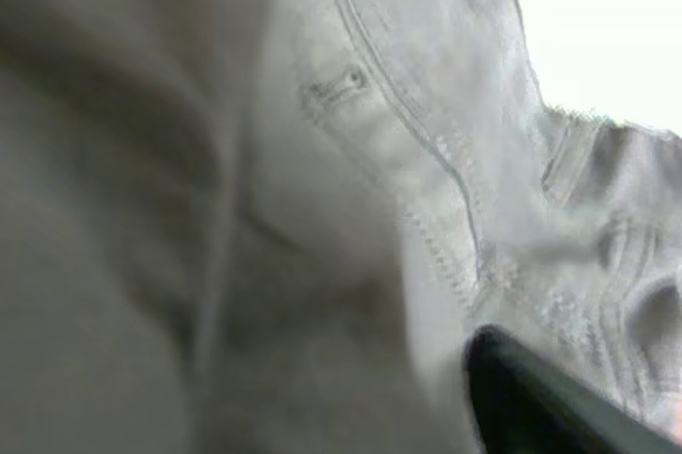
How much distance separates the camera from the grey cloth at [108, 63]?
Approximately 114 mm

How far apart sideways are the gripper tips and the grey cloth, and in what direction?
38 mm left

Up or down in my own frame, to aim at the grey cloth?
Up

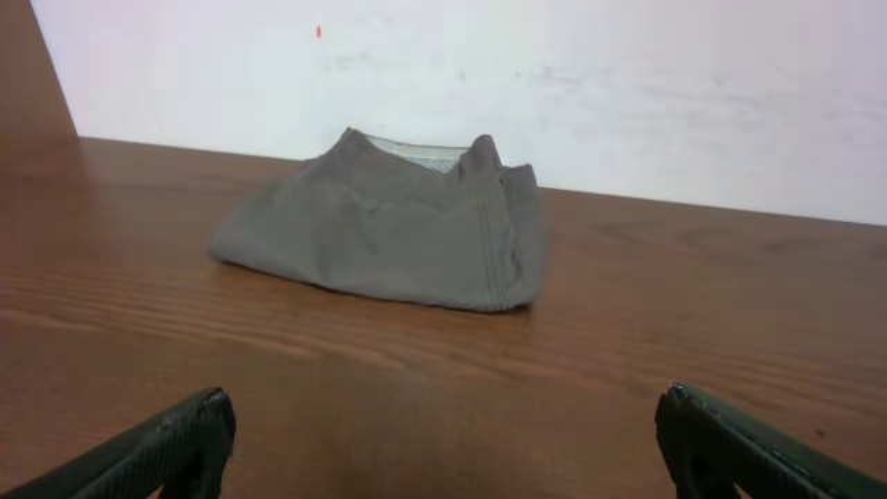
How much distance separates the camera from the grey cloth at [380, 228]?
Approximately 443 mm

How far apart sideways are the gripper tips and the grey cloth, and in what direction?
65 mm left

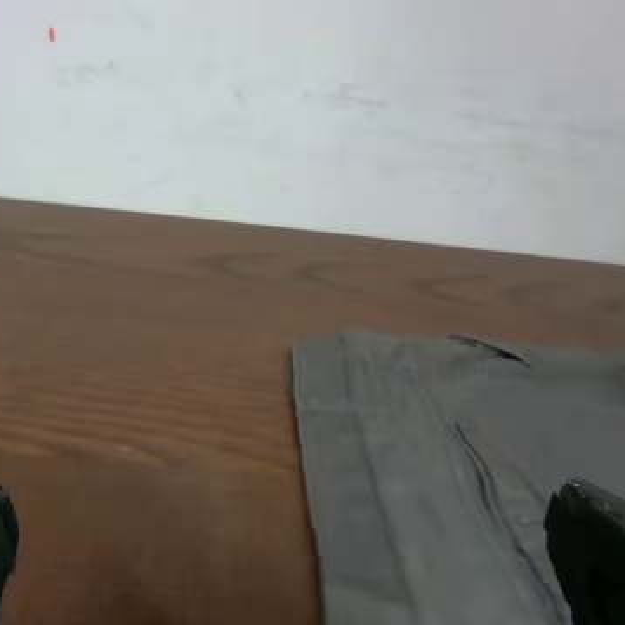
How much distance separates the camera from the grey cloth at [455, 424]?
Approximately 369 mm

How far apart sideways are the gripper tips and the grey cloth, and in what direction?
113 mm right

